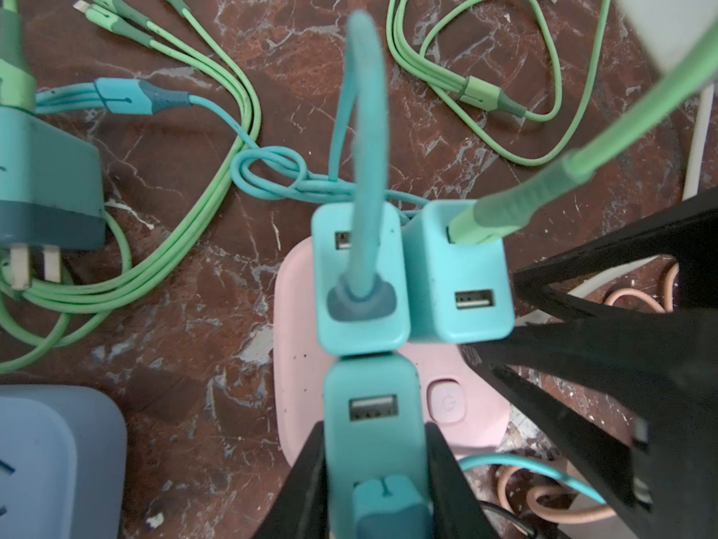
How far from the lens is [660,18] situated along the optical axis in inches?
8.28

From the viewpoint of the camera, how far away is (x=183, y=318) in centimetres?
15.3

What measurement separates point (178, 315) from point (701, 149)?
1.073 ft

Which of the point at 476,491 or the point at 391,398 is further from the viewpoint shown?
the point at 476,491

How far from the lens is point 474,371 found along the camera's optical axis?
4.85 inches

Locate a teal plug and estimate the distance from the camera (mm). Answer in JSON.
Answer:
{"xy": [398, 387], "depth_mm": 78}

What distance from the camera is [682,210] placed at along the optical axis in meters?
0.09

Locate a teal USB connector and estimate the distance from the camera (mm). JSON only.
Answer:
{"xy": [386, 505], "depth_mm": 65}

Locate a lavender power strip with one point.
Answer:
[20, 457]

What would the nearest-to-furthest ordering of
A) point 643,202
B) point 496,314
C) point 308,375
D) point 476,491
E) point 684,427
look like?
point 684,427 < point 496,314 < point 308,375 < point 476,491 < point 643,202

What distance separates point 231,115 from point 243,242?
2.74 inches

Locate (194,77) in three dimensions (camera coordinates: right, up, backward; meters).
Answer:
(-0.092, 0.102, -0.177)

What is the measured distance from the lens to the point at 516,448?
15.0 centimetres

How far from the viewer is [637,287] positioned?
0.17m

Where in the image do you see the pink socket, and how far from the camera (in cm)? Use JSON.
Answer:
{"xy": [297, 373], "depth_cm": 12.0}

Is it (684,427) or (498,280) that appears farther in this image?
(498,280)

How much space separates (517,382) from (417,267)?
60mm

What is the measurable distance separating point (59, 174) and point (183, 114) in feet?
0.21

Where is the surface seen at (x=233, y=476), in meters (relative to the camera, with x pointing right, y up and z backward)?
(-0.056, -0.087, -0.142)

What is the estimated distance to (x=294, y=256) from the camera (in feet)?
0.42

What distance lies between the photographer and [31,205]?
0.396ft
